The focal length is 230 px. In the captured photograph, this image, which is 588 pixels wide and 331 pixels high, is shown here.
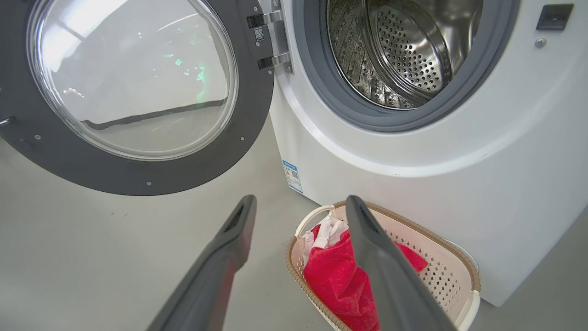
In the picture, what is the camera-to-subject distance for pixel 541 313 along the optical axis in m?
0.402

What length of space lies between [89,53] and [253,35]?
10.63 inches

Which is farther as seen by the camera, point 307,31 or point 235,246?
point 307,31

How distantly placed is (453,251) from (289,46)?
1.659ft

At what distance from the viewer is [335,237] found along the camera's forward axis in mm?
468

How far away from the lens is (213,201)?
866 millimetres

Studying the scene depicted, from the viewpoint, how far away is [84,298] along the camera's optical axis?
0.615 meters

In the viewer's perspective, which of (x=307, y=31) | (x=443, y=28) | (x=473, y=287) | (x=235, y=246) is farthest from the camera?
(x=443, y=28)

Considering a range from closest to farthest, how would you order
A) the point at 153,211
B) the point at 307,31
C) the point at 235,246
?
the point at 235,246 < the point at 307,31 < the point at 153,211

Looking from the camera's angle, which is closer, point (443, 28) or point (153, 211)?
point (443, 28)

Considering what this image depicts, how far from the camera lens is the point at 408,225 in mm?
451

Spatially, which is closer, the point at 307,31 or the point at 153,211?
the point at 307,31

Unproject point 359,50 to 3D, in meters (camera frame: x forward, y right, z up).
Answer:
(0.685, 0.203, 0.409)

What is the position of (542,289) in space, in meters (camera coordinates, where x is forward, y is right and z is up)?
(0.432, 0.511, -0.215)

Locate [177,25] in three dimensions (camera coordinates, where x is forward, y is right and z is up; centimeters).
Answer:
(37.5, -19.6, 27.0)

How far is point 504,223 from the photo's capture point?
12.55 inches

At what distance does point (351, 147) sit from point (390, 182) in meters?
0.113

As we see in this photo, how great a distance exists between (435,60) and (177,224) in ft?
3.088

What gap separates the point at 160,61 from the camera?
1.277 ft

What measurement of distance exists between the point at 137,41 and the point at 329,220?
1.564 ft

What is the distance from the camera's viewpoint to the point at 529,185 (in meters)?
0.271

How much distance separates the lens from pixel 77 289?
64.2 centimetres

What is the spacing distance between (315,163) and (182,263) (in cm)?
47.7
